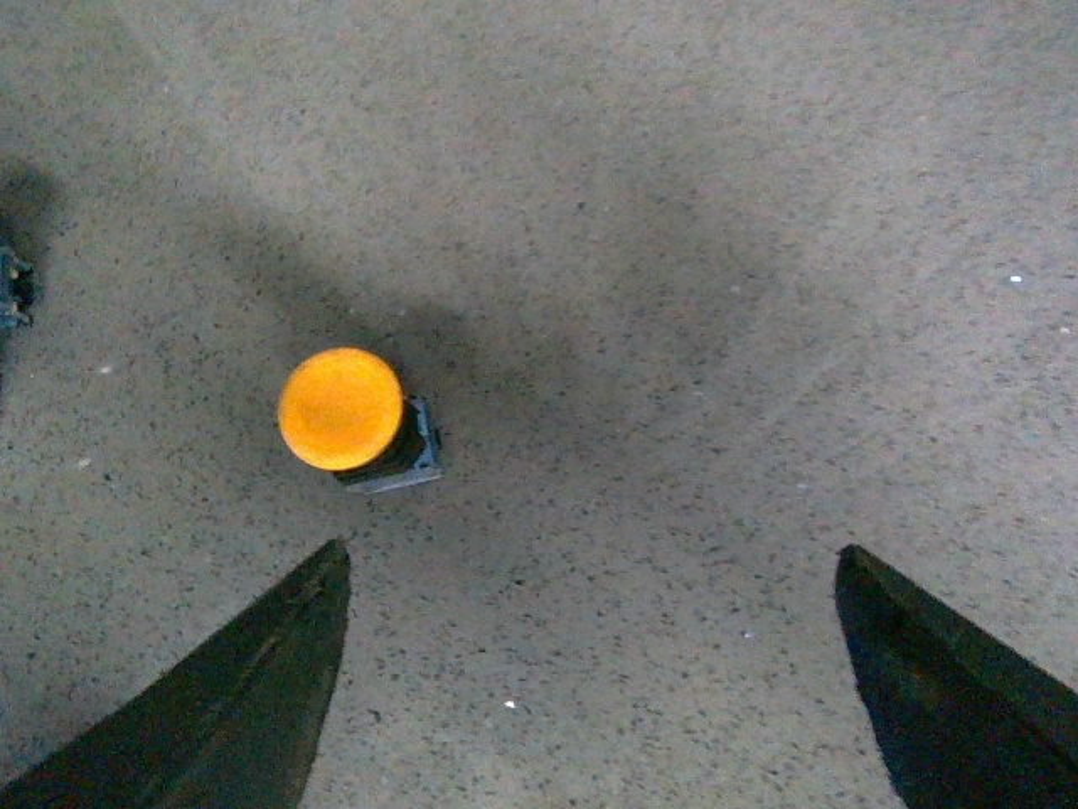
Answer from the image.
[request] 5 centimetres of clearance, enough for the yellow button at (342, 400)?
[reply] Yes.
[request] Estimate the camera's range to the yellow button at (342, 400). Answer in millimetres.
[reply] 194 millimetres.
